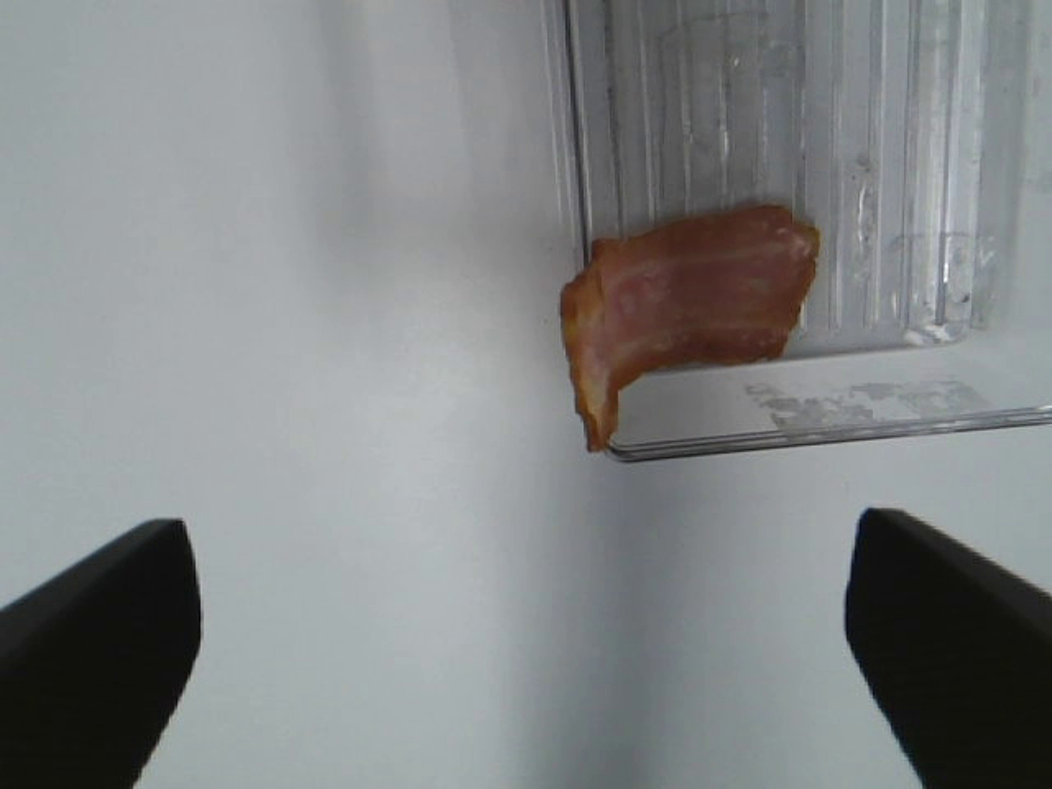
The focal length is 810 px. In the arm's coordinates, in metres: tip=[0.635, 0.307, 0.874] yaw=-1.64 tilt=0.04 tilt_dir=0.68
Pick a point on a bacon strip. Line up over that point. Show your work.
Bacon strip: pixel (707, 288)
Going straight down, the gripper lands at: (527, 308)
Offset right in the picture: about 0.055 m
Offset up in the picture: about 0.010 m
Picture right, in the arm's axes = (cos(yaw), sin(yaw)) = (cos(-1.64), sin(-1.64)) = (-0.069, -0.998)
Picture up, in the arm's axes = (-sin(yaw), cos(yaw)) = (0.998, -0.069)
Move = offset right * picture right + offset up * picture up = 0.055 * (-0.069, -0.998) + 0.010 * (0.998, -0.069) = (0.006, -0.056) m
Goal = tip + move = (0.635, 0.307) + (0.006, -0.056) = (0.641, 0.251) m
Length of the move = sqrt(0.006^2 + (-0.056)^2) = 0.056 m
Lined up before the move (within 0.02 m)? 0.056 >= 0.02, so no
